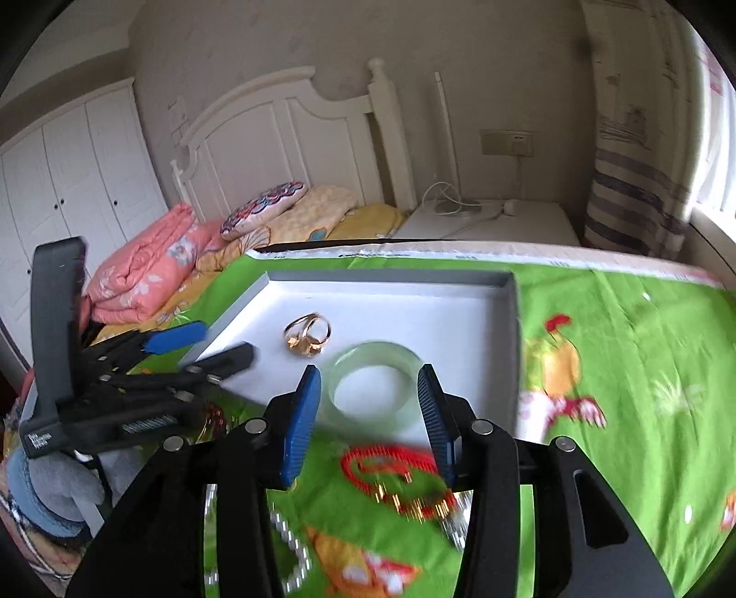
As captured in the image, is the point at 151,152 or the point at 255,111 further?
the point at 151,152

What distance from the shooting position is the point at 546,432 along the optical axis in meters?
0.142

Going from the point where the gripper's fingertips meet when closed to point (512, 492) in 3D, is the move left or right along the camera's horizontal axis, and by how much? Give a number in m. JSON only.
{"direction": "right", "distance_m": 0.031}

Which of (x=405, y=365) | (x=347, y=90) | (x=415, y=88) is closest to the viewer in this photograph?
(x=405, y=365)

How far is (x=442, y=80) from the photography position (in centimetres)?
68.3

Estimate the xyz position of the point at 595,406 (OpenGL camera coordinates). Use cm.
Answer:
(15.4, -7.1, -14.1)

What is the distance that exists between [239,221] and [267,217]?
10.2 centimetres

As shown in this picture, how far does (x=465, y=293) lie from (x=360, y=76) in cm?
95.2

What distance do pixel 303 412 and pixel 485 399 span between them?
0.442 ft

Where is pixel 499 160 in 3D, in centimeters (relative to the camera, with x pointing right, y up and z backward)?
(42.7, 47.7, -78.5)

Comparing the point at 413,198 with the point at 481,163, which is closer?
the point at 481,163

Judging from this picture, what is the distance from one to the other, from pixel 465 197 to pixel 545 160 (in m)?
0.321

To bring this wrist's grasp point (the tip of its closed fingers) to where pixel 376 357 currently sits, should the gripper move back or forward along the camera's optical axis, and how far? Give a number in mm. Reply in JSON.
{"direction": "forward", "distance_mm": 92}

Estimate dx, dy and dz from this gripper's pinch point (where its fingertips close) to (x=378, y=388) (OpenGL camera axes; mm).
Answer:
(5, -26, -74)

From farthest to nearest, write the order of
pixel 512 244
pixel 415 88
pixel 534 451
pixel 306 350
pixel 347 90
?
pixel 347 90 → pixel 415 88 → pixel 512 244 → pixel 306 350 → pixel 534 451

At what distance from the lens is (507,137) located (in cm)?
72.5

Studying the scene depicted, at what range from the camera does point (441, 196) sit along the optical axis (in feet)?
3.016

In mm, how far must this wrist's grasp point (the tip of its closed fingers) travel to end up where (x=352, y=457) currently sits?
55

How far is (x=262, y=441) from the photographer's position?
0.228 feet

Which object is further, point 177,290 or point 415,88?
point 177,290

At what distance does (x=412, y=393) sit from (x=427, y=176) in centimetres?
91.3

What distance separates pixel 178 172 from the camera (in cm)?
139.9

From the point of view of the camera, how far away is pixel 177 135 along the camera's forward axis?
125.5cm

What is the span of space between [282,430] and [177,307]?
3.099 feet

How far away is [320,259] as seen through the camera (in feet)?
1.348

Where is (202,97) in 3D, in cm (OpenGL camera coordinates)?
(-91.8, 112.5, -102.8)

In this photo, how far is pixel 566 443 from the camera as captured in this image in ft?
0.201
